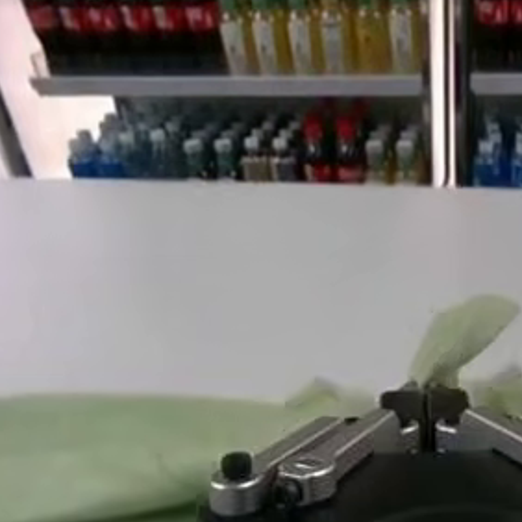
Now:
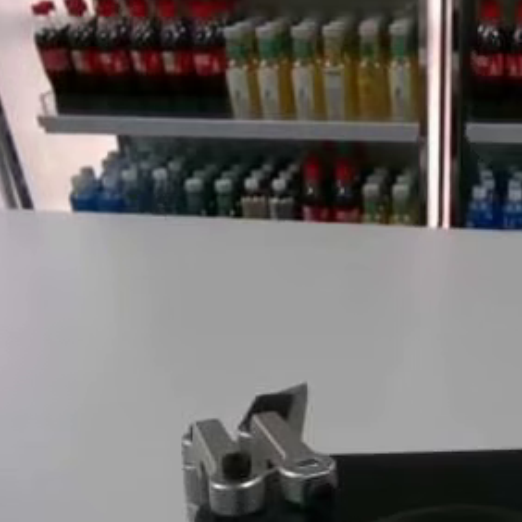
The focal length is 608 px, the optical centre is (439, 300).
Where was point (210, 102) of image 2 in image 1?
[204, 59]
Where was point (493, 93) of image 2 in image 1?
[498, 41]
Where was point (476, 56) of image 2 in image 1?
[480, 2]
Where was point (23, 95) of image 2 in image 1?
[12, 56]
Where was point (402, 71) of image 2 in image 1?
[403, 20]
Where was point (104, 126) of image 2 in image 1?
[98, 87]
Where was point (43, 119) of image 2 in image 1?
[35, 81]
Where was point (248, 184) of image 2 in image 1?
[249, 143]
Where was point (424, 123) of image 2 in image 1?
[427, 75]
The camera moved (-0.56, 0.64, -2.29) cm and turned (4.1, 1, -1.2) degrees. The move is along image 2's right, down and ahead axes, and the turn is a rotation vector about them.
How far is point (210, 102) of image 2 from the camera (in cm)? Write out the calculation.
In image 1: (204, 59)
Lens distortion: small
Without the rotation = (204, 59) rotated by (-4.1, -1, 1.2) degrees = (202, 102)
Disparity in x = 202 - 210 = -8 px, too small to triangulate
Estimated depth ≈ 134.9 cm
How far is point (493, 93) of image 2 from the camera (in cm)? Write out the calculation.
In image 1: (498, 41)
Lens distortion: small
Without the rotation = (498, 41) rotated by (-4.1, -1, 1.2) degrees = (491, 92)
Disparity in x = 491 - 493 = -2 px, too small to triangulate
Estimated depth ≈ 130.0 cm
